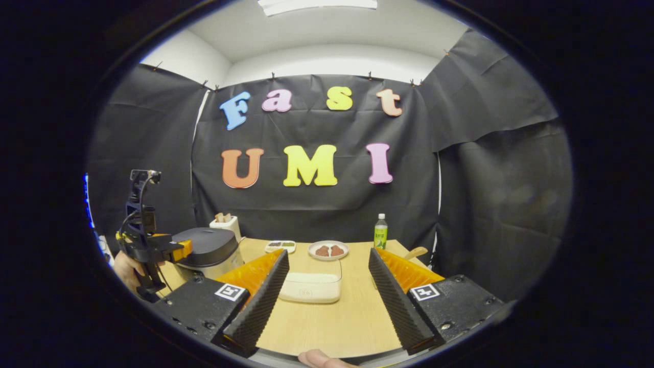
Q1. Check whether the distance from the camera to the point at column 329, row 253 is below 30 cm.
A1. no

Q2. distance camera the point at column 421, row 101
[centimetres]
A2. 100.5

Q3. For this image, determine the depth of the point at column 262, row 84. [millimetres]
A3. 995

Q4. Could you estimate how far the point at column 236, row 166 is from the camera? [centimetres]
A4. 99.4

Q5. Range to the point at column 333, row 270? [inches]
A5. 21.9

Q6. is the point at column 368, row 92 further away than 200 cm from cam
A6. no

